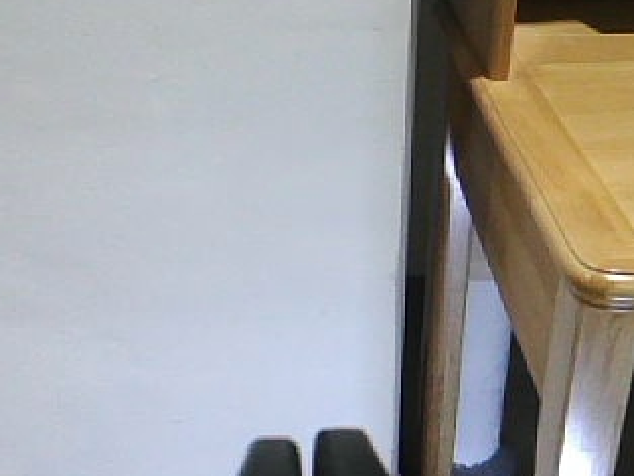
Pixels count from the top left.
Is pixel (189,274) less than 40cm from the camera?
No
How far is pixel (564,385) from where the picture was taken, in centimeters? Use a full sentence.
The camera is separated from pixel (564,385) by 61.2cm.
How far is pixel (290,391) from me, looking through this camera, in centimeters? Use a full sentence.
The z-distance from the camera to pixel (290,391) is 94.4cm.
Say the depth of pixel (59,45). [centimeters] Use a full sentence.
Relative to the camera, pixel (59,45) sits at a depth of 77.4cm.
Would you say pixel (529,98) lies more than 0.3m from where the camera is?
Yes
